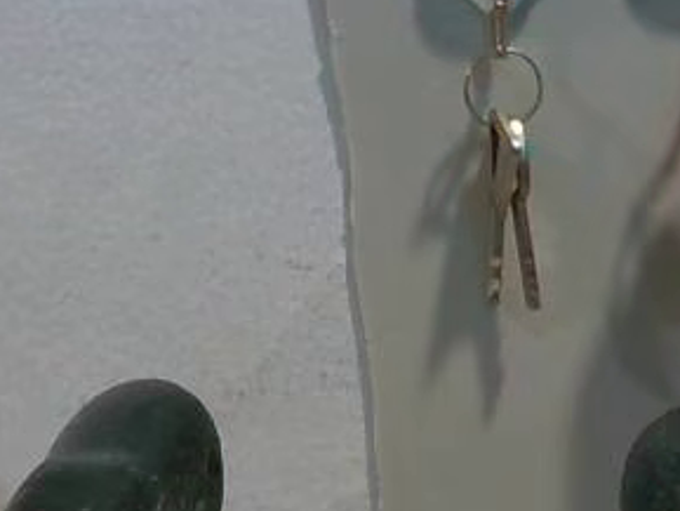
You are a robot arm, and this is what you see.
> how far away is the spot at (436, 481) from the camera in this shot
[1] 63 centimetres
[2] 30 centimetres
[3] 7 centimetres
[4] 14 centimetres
[2]
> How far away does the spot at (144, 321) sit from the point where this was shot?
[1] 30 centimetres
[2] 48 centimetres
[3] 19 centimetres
[1]
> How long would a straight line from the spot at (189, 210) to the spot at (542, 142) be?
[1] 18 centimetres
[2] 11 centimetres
[2]
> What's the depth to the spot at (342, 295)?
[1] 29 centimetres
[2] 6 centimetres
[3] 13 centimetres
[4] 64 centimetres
[1]
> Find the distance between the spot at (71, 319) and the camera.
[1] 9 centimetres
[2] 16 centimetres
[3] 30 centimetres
[3]
